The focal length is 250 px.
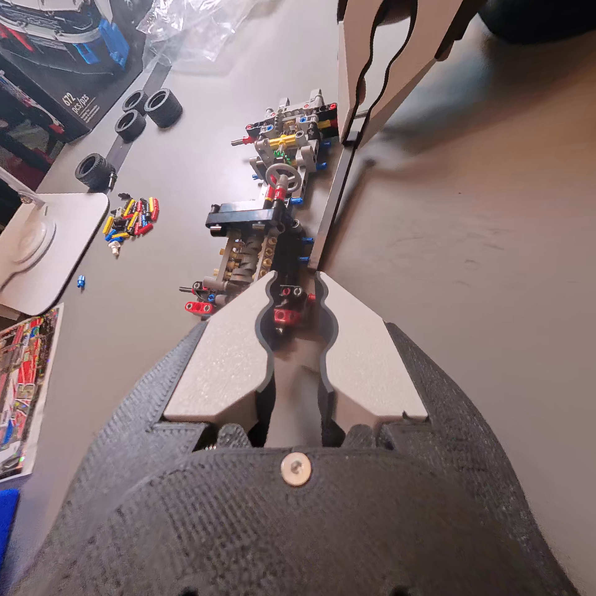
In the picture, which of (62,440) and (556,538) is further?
(62,440)

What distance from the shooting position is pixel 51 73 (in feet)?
1.178

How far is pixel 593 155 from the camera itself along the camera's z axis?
0.151m

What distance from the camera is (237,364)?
0.078 meters

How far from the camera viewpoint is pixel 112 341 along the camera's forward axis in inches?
9.15

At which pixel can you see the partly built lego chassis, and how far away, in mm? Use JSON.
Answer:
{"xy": [248, 255], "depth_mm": 168}

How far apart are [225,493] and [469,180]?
216 mm

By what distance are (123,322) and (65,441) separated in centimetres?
10.5

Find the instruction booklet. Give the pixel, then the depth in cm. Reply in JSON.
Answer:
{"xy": [25, 387], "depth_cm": 25.0}

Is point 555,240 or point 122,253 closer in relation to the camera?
point 555,240

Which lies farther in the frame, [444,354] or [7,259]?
[7,259]

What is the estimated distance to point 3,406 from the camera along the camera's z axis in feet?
0.823

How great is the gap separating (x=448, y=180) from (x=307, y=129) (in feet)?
0.391

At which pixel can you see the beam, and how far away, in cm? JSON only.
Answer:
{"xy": [335, 200], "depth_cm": 18.7}

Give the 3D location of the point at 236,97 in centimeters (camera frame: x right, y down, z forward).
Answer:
(-7.5, -24.6, 30.6)

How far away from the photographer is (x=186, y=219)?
0.258 m

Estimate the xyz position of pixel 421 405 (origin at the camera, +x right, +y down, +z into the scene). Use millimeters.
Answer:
(33, 29, 66)

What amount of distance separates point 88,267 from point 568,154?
0.431 m

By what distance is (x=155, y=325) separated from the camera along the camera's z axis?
22.2 cm

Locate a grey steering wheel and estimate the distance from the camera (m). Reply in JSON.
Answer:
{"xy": [282, 175], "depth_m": 0.160}

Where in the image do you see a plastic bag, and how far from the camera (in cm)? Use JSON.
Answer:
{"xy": [193, 32], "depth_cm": 36.1}

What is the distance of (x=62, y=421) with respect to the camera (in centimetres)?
21.8

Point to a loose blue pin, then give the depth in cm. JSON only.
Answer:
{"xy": [80, 281], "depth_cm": 27.3}
